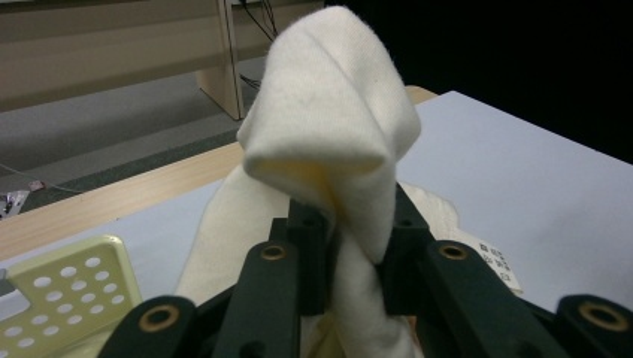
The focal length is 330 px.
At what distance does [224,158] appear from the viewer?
48.0 centimetres

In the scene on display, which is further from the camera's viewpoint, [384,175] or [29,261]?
[29,261]

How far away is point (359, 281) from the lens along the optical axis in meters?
0.080

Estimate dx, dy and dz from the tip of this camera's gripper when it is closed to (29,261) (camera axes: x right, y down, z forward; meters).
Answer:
(-0.200, 0.047, 0.100)

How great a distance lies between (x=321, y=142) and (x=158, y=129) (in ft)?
6.476

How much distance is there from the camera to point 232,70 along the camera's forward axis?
1688 mm

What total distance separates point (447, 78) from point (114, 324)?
120.5 cm

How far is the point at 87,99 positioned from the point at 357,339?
2.535 m

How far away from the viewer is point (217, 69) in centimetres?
181.5

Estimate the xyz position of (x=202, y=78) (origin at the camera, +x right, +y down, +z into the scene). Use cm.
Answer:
(-73.4, -65.4, 208.9)

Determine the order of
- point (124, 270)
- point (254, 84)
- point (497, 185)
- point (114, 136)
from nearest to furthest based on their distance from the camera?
1. point (124, 270)
2. point (497, 185)
3. point (114, 136)
4. point (254, 84)

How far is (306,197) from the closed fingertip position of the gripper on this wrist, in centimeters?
3.5

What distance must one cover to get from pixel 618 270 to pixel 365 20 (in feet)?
4.394

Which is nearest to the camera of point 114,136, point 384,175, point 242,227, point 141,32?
point 384,175

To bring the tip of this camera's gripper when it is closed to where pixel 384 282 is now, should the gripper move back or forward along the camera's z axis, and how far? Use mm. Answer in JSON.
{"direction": "back", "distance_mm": 33}

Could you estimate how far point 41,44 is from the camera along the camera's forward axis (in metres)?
1.200

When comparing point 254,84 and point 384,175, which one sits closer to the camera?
point 384,175

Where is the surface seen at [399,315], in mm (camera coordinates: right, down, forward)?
(21, 34, 81)

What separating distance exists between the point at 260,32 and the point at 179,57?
41.7 centimetres

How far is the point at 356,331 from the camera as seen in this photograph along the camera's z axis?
0.268 feet

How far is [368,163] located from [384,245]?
2.5 cm

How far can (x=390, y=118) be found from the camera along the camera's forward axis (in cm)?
7.5

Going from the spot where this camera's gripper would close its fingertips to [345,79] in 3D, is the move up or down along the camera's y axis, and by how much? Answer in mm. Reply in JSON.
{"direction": "up", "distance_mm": 27}

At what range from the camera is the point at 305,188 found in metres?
0.077

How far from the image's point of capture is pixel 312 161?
0.217ft

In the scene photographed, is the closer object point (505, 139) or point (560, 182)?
point (560, 182)

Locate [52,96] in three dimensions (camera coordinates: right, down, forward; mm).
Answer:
(-1069, -339, 1307)
